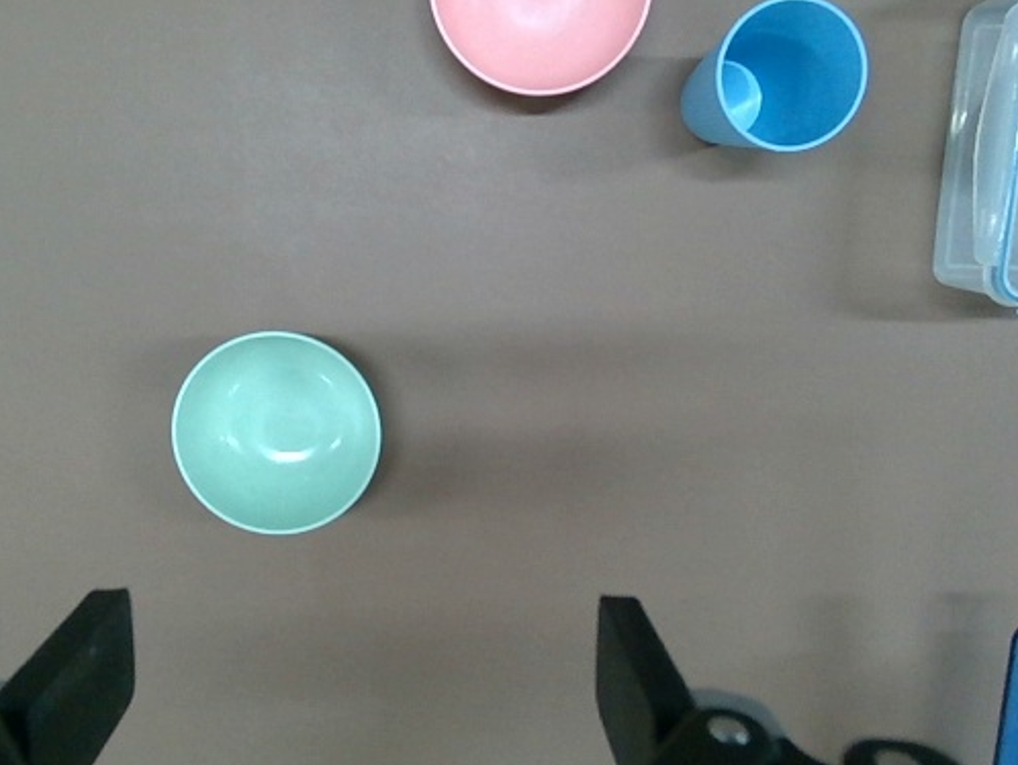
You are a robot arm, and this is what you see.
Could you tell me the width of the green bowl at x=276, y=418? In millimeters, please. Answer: Approximately 139 millimeters
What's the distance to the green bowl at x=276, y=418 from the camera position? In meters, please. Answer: Approximately 0.560 meters
